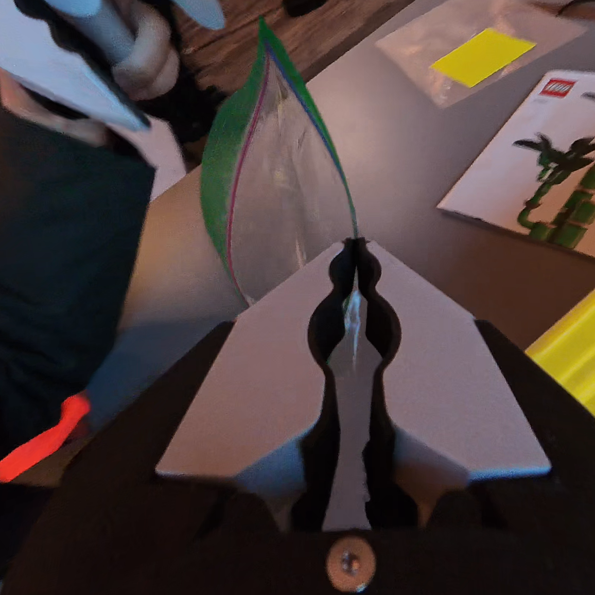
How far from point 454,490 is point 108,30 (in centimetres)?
25.2

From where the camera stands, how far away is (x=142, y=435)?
0.250 ft

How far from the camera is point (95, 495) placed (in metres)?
0.068

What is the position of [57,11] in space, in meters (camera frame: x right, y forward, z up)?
(-0.107, 0.204, 0.132)

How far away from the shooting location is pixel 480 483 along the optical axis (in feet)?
0.200

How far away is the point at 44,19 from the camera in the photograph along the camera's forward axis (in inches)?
6.09

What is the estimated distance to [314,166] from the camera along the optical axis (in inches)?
5.63

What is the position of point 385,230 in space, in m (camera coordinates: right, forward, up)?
(0.075, 0.330, 0.055)

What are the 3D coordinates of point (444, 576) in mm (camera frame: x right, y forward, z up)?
(18, 49, -33)

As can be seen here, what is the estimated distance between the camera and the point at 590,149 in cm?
27.1

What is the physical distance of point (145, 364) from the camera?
0.381 metres

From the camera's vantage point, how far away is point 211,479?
6.8cm

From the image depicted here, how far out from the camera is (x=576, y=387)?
0.480 ft
